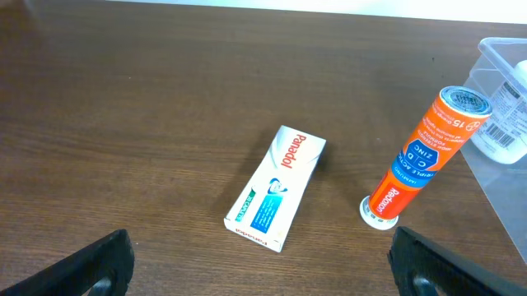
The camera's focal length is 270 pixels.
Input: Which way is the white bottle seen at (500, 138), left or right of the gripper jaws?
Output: right
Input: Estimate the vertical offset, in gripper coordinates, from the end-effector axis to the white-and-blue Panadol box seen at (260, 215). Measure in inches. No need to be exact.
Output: down: 3 in
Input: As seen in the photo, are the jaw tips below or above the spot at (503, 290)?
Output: above
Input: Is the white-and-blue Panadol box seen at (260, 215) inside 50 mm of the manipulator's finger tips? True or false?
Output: false
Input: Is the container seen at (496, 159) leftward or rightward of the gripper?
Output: right
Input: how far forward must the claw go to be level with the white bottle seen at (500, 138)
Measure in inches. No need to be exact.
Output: approximately 6 in
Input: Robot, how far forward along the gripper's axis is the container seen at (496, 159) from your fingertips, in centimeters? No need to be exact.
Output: approximately 16 cm
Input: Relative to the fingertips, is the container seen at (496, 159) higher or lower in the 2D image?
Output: higher
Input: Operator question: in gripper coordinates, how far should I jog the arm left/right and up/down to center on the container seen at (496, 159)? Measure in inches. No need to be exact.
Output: right: 9 in and down: 2 in
